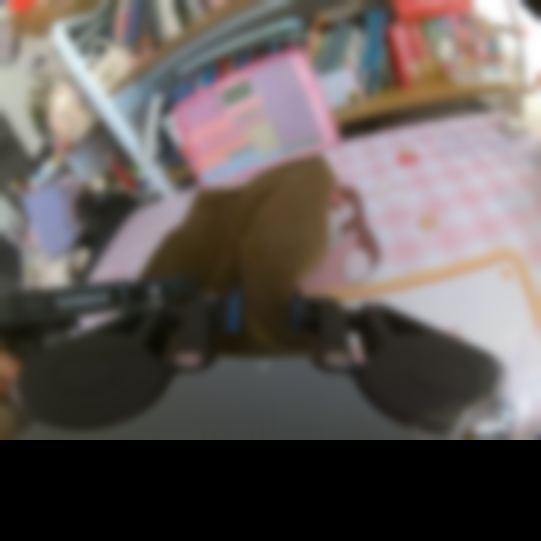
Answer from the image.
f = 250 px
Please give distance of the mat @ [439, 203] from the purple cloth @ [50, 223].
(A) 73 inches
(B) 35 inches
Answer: (B) 35 inches
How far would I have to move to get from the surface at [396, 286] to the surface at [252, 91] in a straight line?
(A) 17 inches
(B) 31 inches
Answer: (A) 17 inches
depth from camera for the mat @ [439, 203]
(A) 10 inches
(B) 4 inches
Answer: (A) 10 inches
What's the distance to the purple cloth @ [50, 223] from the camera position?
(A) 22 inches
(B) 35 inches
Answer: (A) 22 inches
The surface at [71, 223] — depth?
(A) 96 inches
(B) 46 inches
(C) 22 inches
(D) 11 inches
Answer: (C) 22 inches
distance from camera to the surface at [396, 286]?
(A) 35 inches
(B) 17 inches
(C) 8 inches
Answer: (C) 8 inches
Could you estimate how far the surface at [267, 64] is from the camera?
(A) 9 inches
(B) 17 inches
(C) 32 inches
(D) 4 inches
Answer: (B) 17 inches
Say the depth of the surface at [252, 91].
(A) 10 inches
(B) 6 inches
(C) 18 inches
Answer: (C) 18 inches
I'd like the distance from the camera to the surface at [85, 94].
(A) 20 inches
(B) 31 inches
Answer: (A) 20 inches
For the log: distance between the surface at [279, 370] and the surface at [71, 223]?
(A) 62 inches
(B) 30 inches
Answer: (B) 30 inches
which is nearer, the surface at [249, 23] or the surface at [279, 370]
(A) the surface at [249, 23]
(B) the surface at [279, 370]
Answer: (B) the surface at [279, 370]
